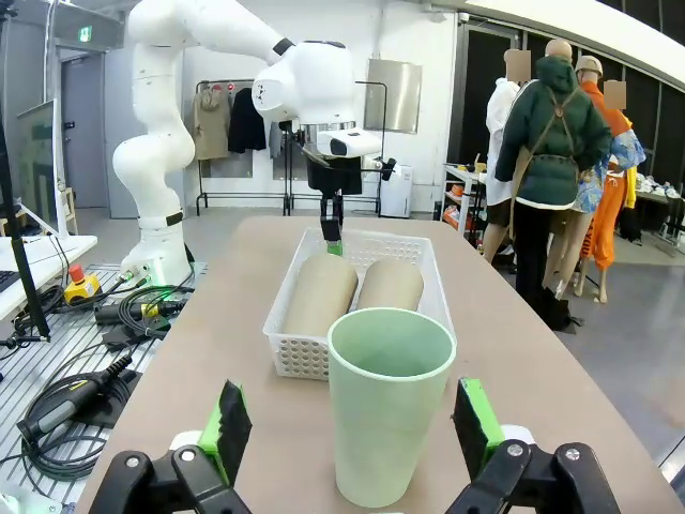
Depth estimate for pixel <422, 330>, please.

around 0.28 metres

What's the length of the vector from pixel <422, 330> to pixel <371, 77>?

around 4.11 metres

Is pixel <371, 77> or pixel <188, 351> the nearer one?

pixel <188, 351>

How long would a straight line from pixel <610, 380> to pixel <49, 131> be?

around 2.59 metres

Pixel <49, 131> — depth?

around 0.71 metres

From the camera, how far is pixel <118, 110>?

around 3.43 metres

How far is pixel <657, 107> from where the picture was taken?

around 3.84 metres

